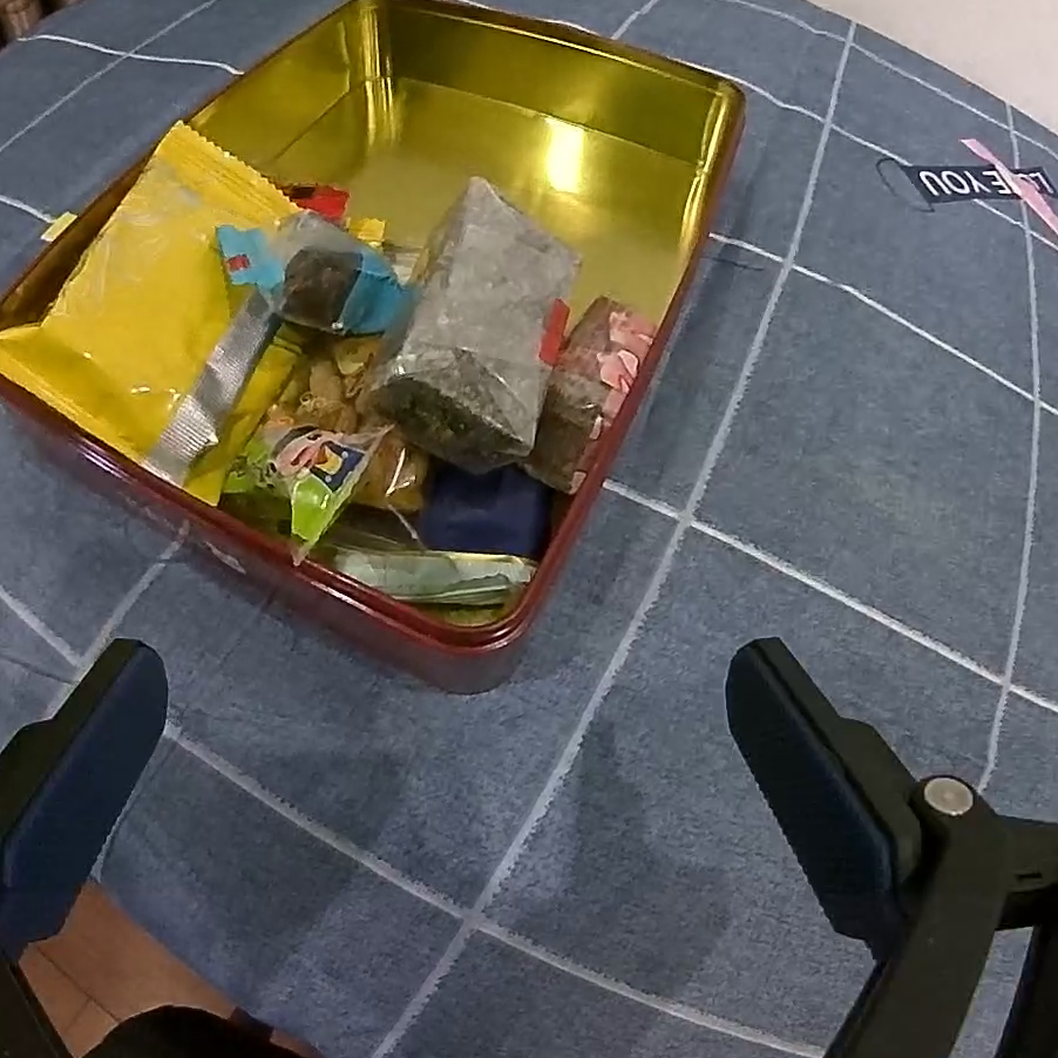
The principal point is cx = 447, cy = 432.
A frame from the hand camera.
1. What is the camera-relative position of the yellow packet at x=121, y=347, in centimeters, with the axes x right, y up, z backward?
(-7.7, 2.2, -15.8)
